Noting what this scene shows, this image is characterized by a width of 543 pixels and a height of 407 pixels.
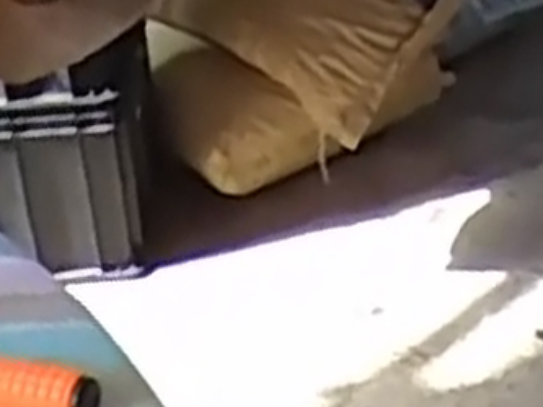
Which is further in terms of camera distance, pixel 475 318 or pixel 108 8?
pixel 475 318

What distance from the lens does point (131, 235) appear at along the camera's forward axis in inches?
83.14

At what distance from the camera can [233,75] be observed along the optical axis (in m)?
2.328

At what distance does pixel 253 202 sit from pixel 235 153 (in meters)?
0.097

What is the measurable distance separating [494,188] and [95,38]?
0.812 meters

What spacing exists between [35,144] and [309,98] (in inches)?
18.59

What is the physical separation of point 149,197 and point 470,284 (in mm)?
537

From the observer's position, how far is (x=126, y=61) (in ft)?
7.115

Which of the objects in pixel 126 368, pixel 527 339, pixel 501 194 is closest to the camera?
pixel 126 368

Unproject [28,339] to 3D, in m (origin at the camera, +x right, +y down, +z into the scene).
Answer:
(-0.102, 0.057, 0.545)

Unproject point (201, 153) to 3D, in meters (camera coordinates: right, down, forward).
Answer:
(-0.124, -0.088, 2.299)

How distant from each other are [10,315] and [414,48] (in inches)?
69.80

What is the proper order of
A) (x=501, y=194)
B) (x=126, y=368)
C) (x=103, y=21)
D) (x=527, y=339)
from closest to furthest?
(x=126, y=368)
(x=103, y=21)
(x=527, y=339)
(x=501, y=194)

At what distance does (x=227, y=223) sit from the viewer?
228.4cm

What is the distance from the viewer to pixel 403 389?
177.3 cm

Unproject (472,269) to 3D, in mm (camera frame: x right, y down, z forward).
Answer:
(312, 103, 2053)

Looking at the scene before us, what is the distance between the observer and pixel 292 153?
89.21 inches

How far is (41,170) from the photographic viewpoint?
202.9 cm

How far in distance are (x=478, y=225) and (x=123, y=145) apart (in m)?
0.592

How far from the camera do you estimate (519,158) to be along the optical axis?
7.358ft

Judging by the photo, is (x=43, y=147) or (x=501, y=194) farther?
(x=501, y=194)

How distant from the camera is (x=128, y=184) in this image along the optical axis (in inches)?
81.72
